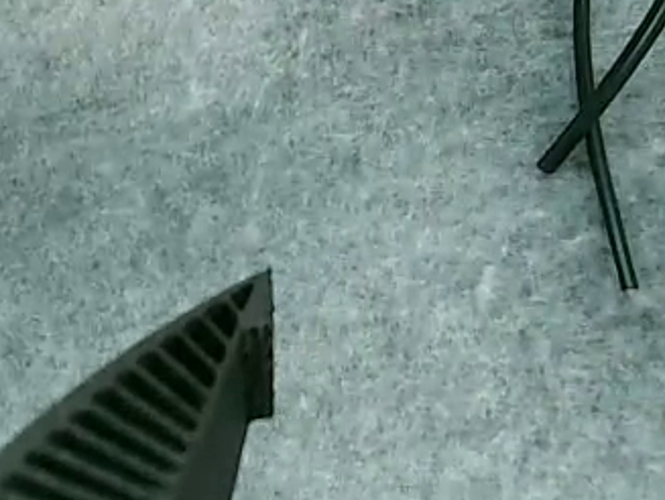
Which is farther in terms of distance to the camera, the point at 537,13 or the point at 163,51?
the point at 163,51

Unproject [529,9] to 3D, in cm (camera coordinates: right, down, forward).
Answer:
(4.8, -5.9, 22.0)

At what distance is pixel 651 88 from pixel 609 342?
0.196 feet

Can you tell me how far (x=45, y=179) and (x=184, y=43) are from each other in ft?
0.176

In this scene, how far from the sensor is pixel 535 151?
220mm

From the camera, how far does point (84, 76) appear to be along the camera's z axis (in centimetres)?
24.7

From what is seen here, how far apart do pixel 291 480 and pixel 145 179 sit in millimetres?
86

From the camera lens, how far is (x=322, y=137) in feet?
0.760

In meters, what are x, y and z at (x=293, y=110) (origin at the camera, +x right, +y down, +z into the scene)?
(-0.010, -0.036, 0.233)

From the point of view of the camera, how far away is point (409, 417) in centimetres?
22.6

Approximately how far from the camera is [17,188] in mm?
252

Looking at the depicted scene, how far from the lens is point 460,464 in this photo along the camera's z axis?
22.4 centimetres

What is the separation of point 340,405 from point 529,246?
0.060 m

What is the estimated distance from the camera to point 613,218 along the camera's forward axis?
0.211 metres

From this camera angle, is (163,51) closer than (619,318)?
No

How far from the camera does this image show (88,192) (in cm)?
24.7

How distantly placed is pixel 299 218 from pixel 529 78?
6.6 cm

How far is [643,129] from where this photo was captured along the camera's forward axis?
0.703 feet

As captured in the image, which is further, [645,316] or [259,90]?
[259,90]

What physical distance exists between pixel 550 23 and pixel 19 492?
172 mm

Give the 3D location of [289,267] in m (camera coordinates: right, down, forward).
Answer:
(-0.011, 0.004, 0.233)
